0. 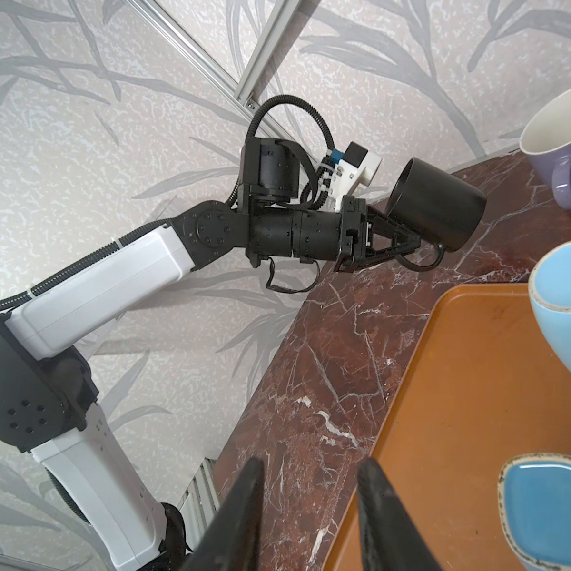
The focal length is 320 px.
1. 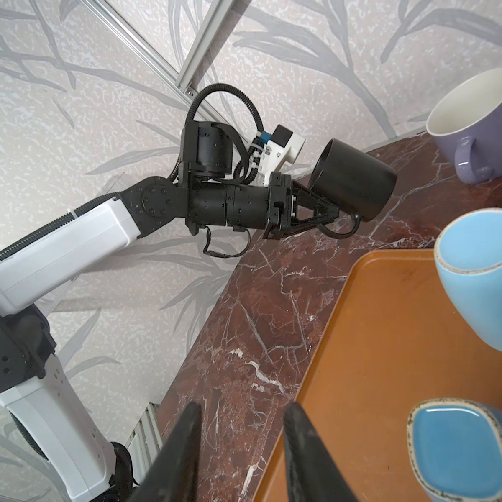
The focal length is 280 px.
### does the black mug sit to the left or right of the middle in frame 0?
right

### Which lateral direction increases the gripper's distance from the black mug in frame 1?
left

